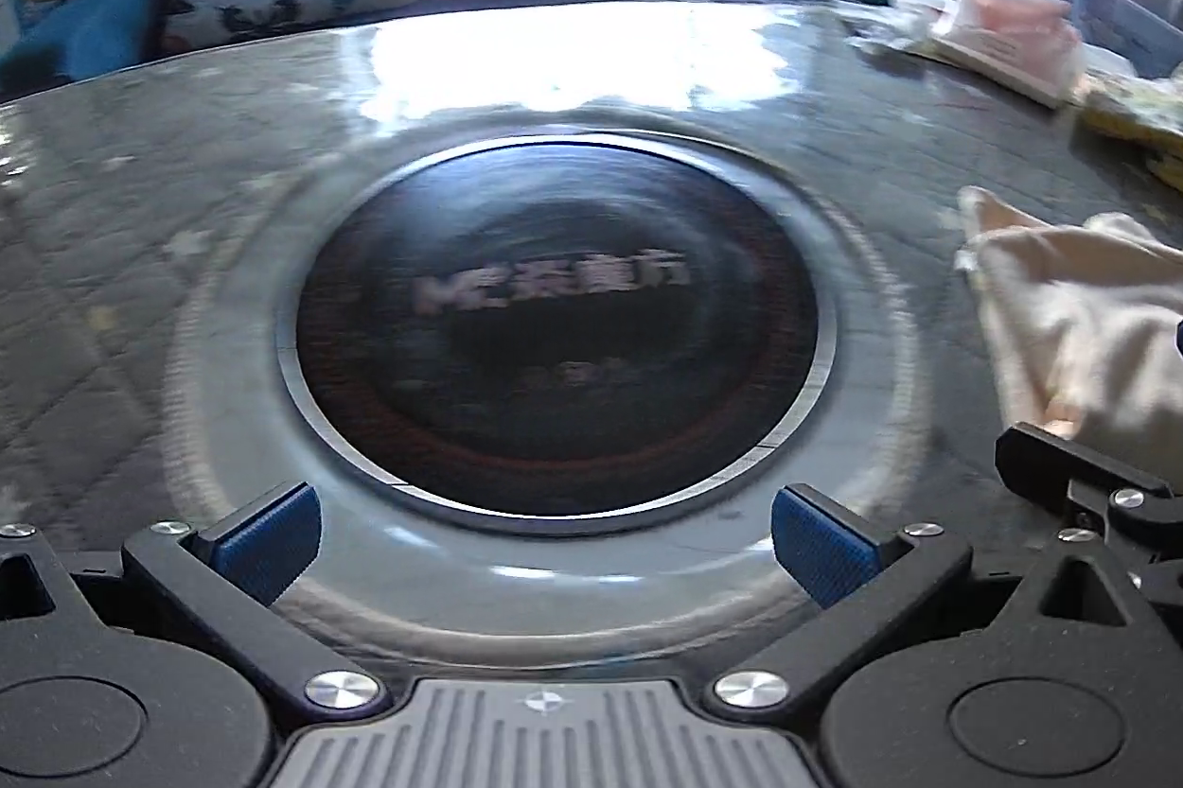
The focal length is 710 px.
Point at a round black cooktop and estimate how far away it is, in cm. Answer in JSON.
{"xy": [554, 306], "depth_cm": 29.0}
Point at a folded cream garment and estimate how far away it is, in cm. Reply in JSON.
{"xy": [1112, 335], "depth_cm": 21.5}
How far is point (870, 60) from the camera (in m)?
0.479
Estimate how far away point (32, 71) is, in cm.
102.5
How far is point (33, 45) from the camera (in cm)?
105.1
